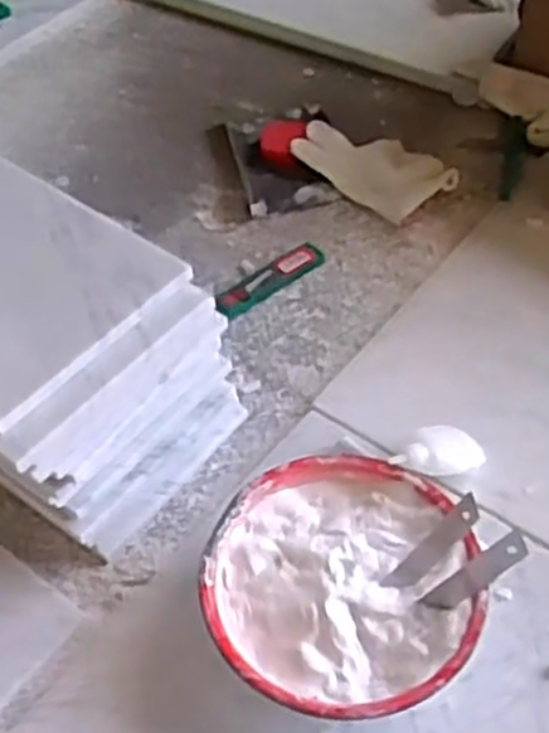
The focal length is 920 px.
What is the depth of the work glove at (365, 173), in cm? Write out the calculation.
Edges: (305, 126), (431, 198)
Actual size ≈ 13.9 cm
Apparent size = sqrt((431 - 305)^2 + (198 - 126)^2) = 145 px
Depth = focal length * actual size / apparent size = 920 * 13.9 / 145 = 88.2 cm
